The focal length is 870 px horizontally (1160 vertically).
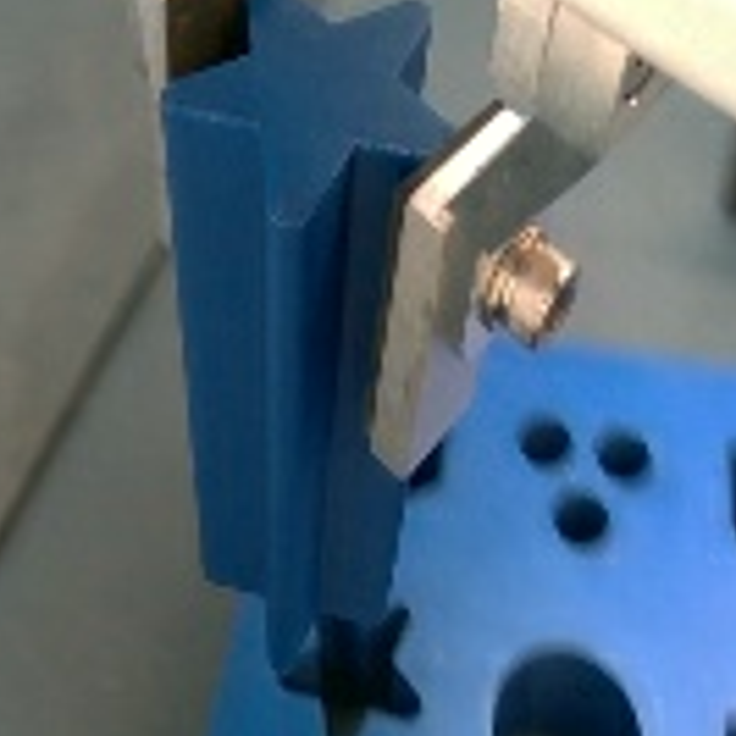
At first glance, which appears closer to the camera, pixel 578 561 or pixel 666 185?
pixel 578 561

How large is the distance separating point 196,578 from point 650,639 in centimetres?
17.3

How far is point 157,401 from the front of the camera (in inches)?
15.60

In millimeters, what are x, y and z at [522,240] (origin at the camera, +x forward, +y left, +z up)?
(114, -19, 12)

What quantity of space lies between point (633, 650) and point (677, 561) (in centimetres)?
3.0

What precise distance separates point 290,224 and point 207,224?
0.073 feet

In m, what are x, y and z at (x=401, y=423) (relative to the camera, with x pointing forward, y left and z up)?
(0.124, -0.004, -0.006)

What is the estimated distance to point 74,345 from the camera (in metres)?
0.395

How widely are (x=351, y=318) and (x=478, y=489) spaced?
184 millimetres

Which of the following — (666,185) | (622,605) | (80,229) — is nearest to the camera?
(622,605)

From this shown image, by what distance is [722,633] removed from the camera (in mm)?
281

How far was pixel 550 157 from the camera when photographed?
0.374 feet

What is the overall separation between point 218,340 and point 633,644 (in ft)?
0.621

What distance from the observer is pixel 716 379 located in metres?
0.332

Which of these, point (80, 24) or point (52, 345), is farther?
point (80, 24)

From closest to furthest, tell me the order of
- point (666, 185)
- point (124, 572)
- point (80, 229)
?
1. point (124, 572)
2. point (80, 229)
3. point (666, 185)

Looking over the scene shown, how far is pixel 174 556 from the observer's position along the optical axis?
353mm

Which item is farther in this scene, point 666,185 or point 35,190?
point 666,185

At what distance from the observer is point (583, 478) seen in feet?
1.020

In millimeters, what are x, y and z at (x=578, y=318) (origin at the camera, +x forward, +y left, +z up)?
(418, -95, 16)

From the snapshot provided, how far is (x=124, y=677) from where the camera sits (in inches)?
12.80

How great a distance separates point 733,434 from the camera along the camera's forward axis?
1.048ft
